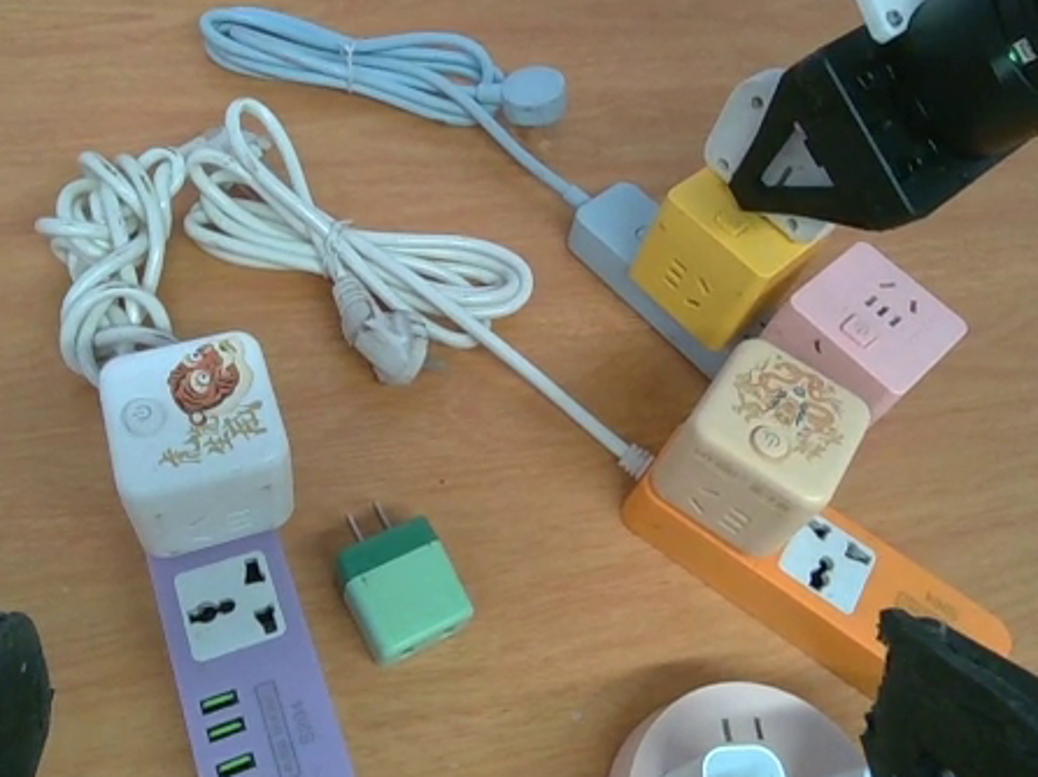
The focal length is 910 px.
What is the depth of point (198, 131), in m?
0.498
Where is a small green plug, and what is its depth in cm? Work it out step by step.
Location: (403, 589)
Edges: (372, 528), (429, 642)
Apparent size = sqrt((429 - 372)^2 + (642 - 528)^2) = 127 px
Real size: about 4.9 cm
Distance from the camera = focal length * real size / apparent size = 910 * 4.9 / 127 = 35.1 cm
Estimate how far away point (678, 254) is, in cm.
41.0
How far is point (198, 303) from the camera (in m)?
0.437
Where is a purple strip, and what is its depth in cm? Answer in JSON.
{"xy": [250, 689], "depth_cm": 31.6}
